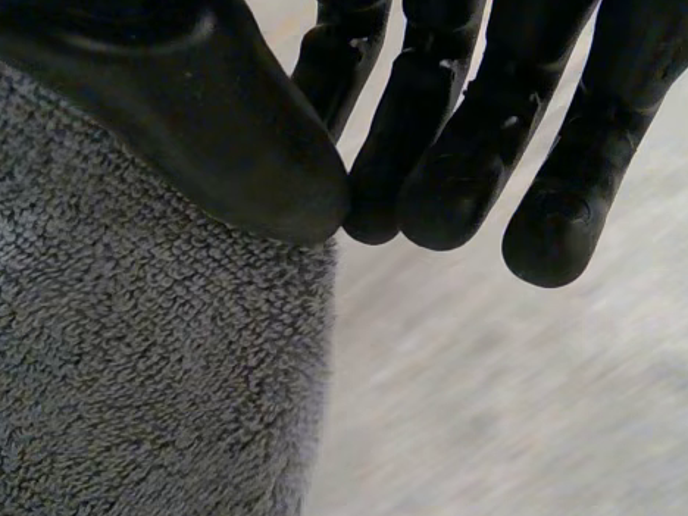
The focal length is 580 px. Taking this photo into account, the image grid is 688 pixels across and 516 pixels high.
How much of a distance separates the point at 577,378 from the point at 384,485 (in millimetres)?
217

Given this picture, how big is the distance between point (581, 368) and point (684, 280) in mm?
140

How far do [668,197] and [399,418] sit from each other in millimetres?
368

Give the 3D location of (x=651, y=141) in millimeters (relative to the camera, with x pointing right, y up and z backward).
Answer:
(340, 128, -631)

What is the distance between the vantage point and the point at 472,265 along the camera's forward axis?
62.5 cm

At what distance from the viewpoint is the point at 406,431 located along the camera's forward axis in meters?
0.571

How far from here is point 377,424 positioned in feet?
1.905

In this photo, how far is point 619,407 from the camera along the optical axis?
0.537 meters

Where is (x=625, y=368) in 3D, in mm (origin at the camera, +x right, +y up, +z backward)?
(276, -108, -550)

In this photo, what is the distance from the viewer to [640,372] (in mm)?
545

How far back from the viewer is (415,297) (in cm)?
62.5

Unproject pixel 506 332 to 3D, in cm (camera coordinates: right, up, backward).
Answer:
(16.8, -7.8, -58.9)

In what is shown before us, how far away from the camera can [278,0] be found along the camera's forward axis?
0.838 meters

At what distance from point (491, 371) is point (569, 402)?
80mm

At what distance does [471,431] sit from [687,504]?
0.200 m

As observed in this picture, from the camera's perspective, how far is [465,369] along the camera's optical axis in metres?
0.583

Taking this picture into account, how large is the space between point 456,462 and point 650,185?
1.179 feet

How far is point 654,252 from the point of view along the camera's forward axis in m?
0.586
